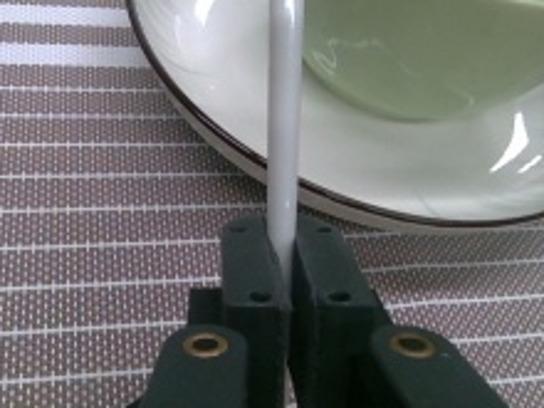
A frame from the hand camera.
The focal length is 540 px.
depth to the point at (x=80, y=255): 14.9 centimeters
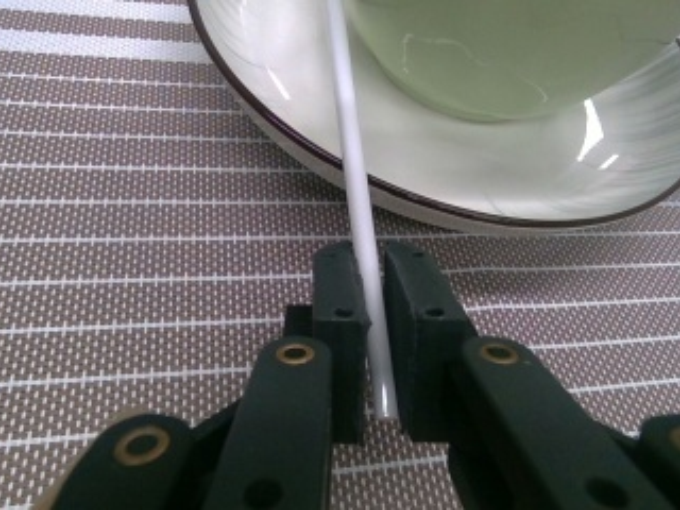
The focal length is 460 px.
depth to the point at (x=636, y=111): 17.3 centimeters
